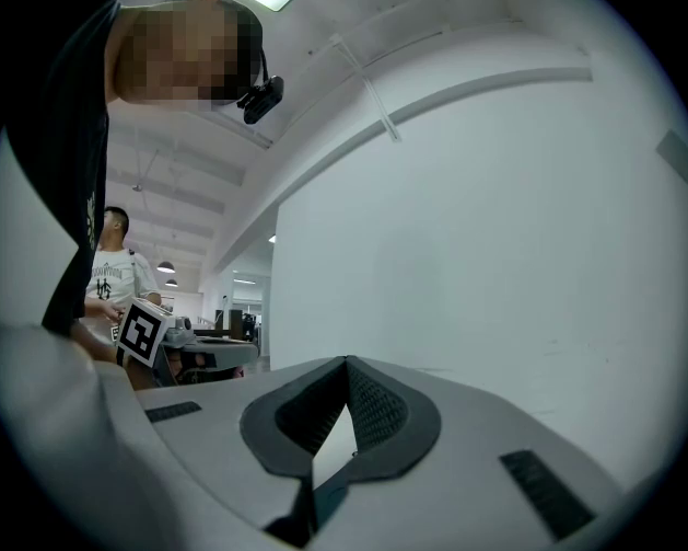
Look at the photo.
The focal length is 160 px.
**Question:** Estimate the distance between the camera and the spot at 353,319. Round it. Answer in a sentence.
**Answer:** As far as I can tell, the spot at 353,319 is 65 cm from the camera.

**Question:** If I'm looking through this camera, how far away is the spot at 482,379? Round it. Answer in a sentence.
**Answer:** The camera depth at the spot at 482,379 is 33 cm.

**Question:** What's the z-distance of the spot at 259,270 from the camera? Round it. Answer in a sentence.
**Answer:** The camera sees the spot at 259,270 at a depth of 425 cm.

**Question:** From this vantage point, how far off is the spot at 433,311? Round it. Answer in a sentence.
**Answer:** In this image, the depth of the spot at 433,311 is roughly 46 cm.

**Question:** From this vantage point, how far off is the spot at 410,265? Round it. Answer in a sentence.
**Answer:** The spot at 410,265 appears at a camera distance of 53 cm.

